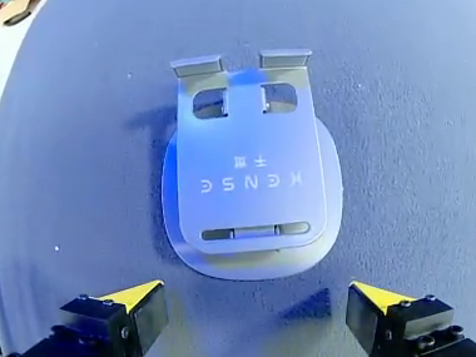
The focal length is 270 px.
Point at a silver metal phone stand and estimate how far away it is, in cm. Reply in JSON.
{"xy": [249, 174], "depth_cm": 10.2}
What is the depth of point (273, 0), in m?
0.133
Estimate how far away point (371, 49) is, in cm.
12.9
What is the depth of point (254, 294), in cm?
11.6
